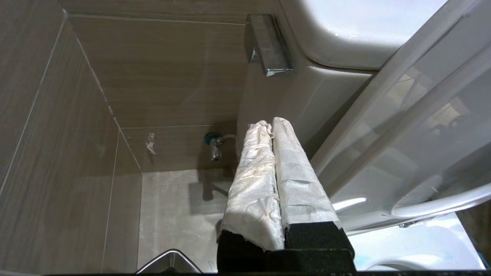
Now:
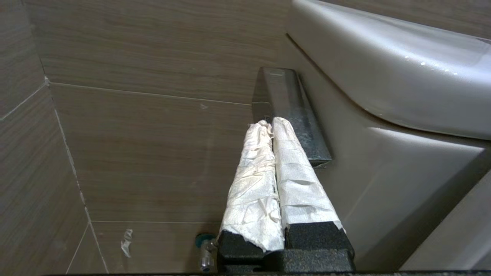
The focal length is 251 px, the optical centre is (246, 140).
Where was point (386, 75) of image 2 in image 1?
[316, 38]
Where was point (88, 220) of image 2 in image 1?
[117, 127]
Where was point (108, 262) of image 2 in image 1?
[138, 158]
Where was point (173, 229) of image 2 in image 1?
[185, 131]
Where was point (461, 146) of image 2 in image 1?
[357, 75]
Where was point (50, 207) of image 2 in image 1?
[93, 119]
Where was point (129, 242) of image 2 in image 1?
[152, 143]
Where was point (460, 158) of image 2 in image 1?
[357, 81]
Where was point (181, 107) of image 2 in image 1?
[183, 29]
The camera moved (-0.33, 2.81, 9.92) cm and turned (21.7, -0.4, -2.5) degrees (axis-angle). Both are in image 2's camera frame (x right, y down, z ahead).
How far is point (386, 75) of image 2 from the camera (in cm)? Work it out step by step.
In image 1: (316, 38)
Lens distortion: small
With the camera's turn undone = (316, 38) rotated by (-21.7, 0.4, 2.5) degrees = (315, 141)
Parallax in x = 315 - 386 = -71 px
Pixels from centre = 315 - 246 = 69 px
Depth = (focal length * move right - pixels from centre * move ahead) / parallax = (251 * (-0.33) - 69 * 9.92) / (-71) = (-82.83 - 684.48) / (-71) = -767.31 / (-71) = 10.8 cm
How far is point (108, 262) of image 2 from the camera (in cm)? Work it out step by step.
In image 1: (138, 158)
Lens distortion: small
With the camera's turn undone = (138, 158) rotated by (-21.7, 0.4, 2.5) degrees = (126, 256)
Parallax in x = 126 - 108 = 18 px
Pixels from centre = 126 - 246 = -120 px
Depth = (focal length * move right - pixels from centre * move ahead) / parallax = (251 * (-0.33) - (-120) * 9.92) / 18 = (-82.83 - (-1190.4)) / 18 = 1107.57 / 18 = 61.5 cm
